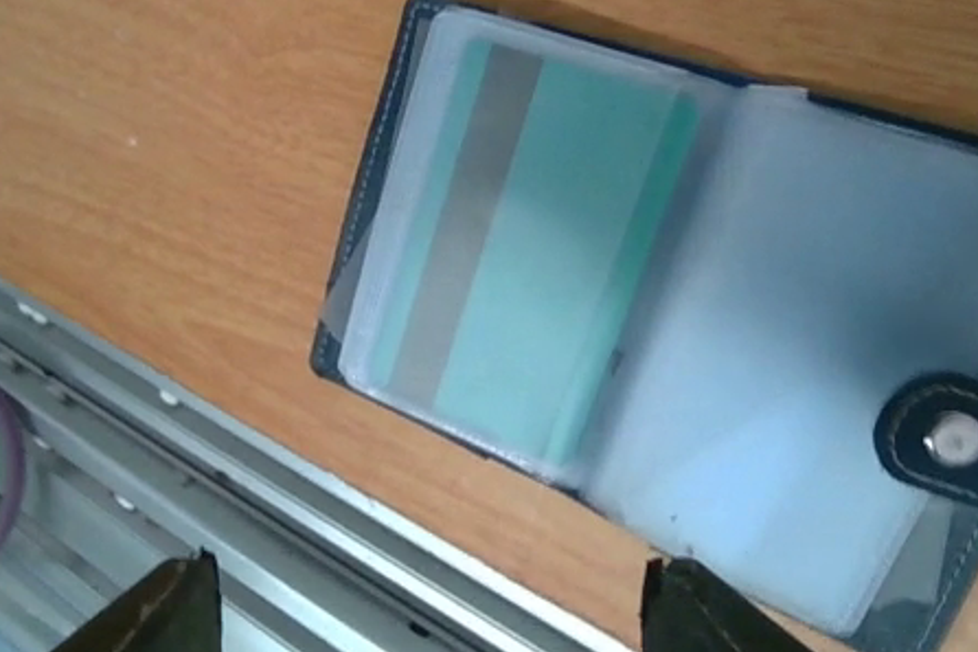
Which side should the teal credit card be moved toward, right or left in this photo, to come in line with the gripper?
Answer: left
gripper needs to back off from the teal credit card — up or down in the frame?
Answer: down
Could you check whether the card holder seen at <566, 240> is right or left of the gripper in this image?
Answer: right
